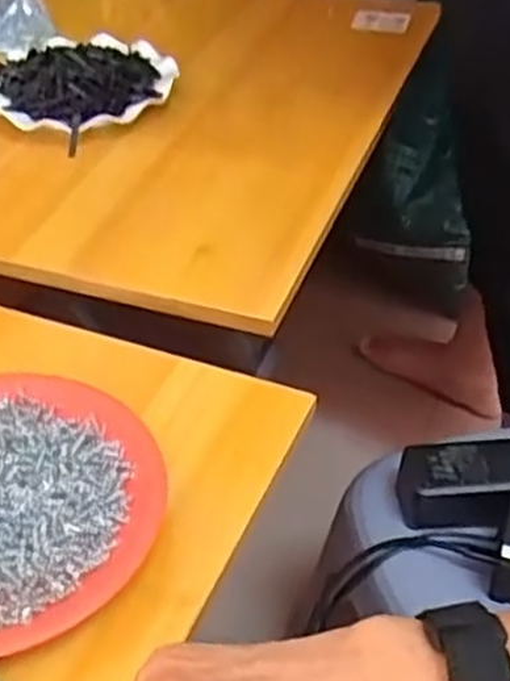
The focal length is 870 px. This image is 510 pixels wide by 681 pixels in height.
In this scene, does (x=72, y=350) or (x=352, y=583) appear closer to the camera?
(x=72, y=350)

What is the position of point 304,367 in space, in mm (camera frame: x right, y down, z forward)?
(71, 44, 1302)

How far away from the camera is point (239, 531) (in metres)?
0.48

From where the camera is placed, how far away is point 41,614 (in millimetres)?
415

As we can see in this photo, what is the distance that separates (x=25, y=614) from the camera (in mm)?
413

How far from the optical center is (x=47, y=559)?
0.44 meters

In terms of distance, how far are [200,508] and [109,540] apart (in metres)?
0.06

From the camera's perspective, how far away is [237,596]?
1.09 m

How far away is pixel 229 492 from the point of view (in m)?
0.50

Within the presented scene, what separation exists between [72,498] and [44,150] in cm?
43.3

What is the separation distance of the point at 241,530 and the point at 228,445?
2.38 inches

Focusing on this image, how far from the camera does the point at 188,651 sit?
12.25 inches

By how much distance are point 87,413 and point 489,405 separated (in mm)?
840

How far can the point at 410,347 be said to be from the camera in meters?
1.28

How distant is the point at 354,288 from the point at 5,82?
2.392 feet

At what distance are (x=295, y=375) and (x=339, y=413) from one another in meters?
0.09

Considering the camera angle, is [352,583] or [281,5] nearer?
[352,583]

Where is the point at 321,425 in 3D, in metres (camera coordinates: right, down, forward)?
(0.095, 0.127, 1.274)

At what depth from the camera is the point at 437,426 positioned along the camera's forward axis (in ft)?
4.15

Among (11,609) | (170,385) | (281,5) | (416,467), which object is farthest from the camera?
(281,5)

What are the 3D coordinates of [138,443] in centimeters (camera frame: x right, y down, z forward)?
(-6.7, 6.0, 48.8)

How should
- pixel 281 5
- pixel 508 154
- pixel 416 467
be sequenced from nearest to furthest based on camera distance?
1. pixel 416 467
2. pixel 508 154
3. pixel 281 5

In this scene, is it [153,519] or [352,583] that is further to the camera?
[352,583]
